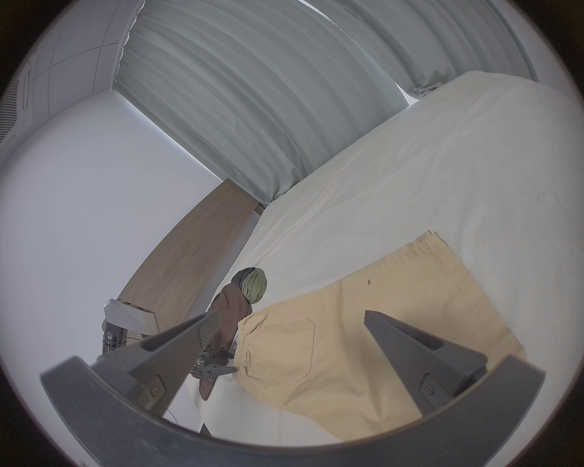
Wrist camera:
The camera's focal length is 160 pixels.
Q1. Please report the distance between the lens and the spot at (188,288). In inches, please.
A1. 33.0 inches

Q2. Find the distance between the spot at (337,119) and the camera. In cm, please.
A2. 87.1 centimeters

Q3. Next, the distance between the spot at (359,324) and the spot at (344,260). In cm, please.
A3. 15.2 centimeters

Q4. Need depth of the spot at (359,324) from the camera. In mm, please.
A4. 205 millimeters

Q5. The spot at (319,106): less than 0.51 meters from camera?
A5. No

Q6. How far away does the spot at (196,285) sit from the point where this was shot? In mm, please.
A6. 877 millimeters

